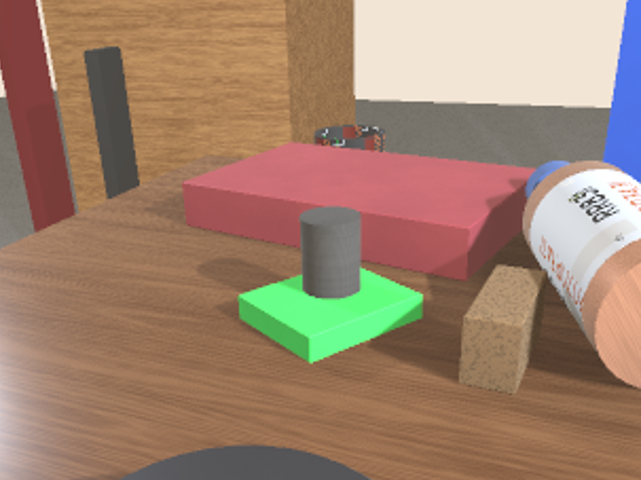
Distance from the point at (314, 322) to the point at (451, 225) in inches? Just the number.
3.7
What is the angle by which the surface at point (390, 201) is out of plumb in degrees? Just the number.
90
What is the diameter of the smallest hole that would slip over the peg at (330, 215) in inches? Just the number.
1.0
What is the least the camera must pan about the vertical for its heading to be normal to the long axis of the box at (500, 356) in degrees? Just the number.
65
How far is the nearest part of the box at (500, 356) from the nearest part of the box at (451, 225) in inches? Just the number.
1.8
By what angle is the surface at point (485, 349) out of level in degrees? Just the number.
90
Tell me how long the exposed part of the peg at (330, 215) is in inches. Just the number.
1.3
